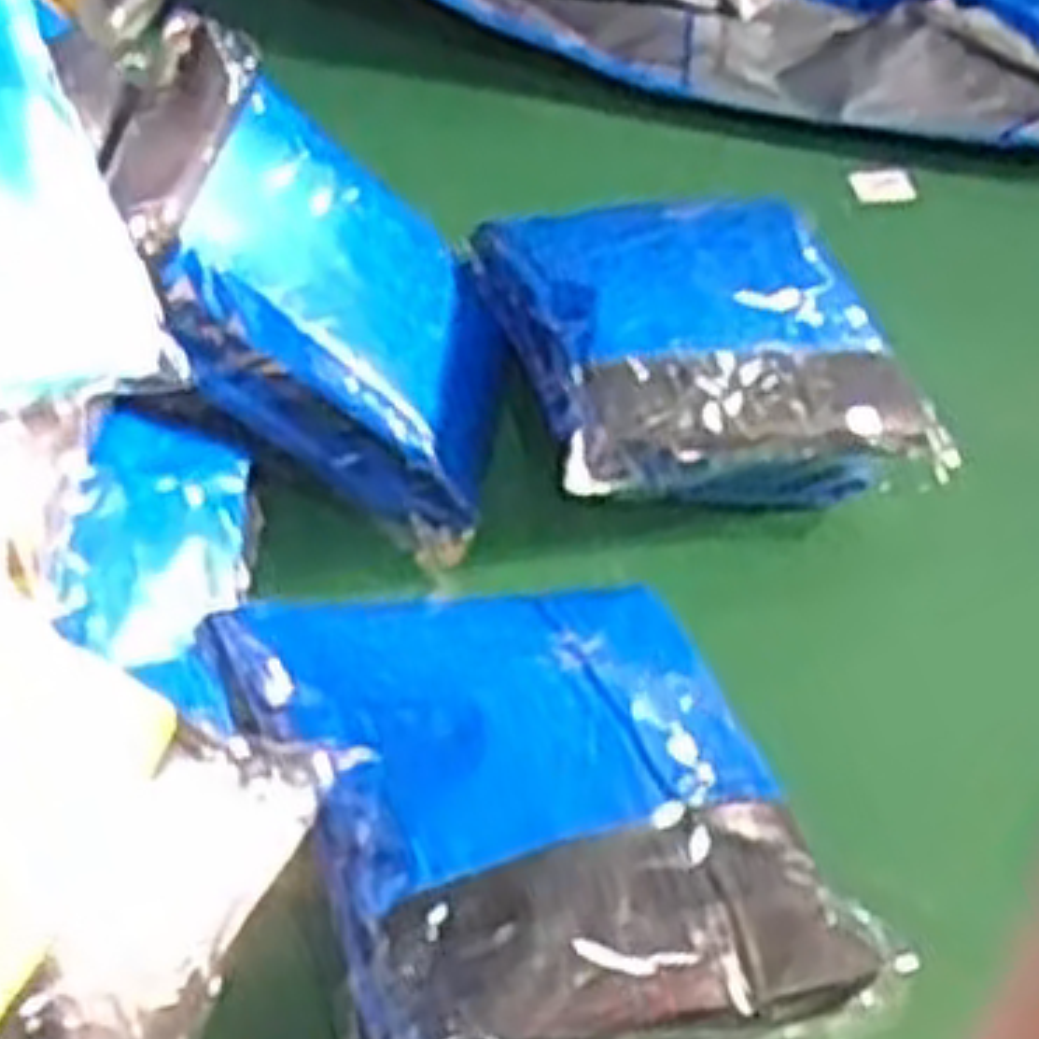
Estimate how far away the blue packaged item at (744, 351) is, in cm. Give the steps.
Endpoints: (473, 236), (956, 467)
Real size ≈ 30.4 cm
Size in pixels = √((956 − 473)² + (467 − 236)²) = 535 px
Focal length ≈ 1890 px
Depth = focal length × real size / size in pixels = 1890 × 30.4 / 535 = 107.4 cm
